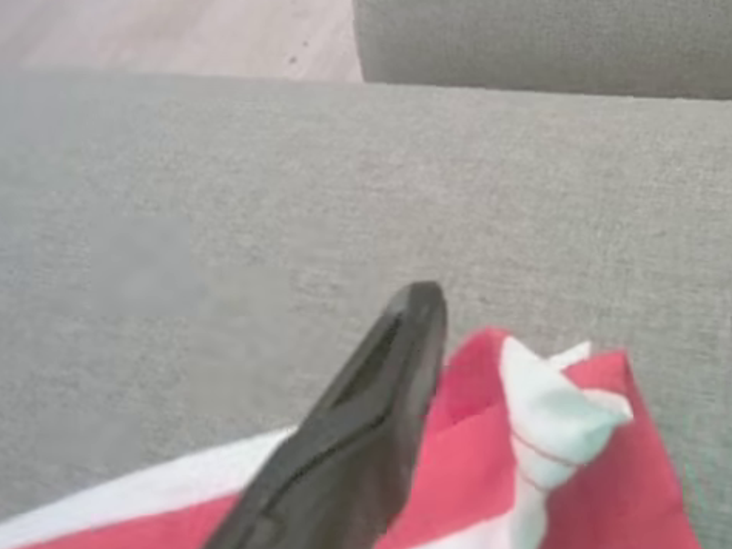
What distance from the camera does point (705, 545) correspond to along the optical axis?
143mm

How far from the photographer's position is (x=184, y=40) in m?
1.159

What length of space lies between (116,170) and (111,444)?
0.127 m

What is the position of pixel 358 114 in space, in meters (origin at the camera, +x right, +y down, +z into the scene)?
(-0.002, -0.059, 0.288)

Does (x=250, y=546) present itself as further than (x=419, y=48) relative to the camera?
No

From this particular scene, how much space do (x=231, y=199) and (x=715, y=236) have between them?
6.40 inches

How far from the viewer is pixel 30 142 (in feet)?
1.169

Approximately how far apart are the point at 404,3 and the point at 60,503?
0.346 meters

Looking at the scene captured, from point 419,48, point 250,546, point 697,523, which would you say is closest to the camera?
point 250,546

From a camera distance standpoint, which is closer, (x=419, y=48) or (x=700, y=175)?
(x=700, y=175)

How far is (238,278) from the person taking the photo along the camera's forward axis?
249mm

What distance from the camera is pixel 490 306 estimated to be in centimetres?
20.3

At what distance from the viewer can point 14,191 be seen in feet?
1.086

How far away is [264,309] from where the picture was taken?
0.773 ft

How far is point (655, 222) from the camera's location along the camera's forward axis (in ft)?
0.659

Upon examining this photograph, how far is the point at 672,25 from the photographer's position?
1.219 feet

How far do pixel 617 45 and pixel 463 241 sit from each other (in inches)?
9.13

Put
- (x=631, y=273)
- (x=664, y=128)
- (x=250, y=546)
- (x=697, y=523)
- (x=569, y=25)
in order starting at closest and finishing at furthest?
(x=250, y=546) → (x=697, y=523) → (x=631, y=273) → (x=664, y=128) → (x=569, y=25)

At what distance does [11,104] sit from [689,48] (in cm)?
32.5

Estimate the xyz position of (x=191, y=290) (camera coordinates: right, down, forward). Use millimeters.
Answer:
(-50, 5, 254)

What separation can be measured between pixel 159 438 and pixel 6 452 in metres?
0.047

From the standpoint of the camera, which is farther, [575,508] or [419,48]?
[419,48]

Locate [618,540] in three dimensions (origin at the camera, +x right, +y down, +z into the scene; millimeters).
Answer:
(51, 55, 150)
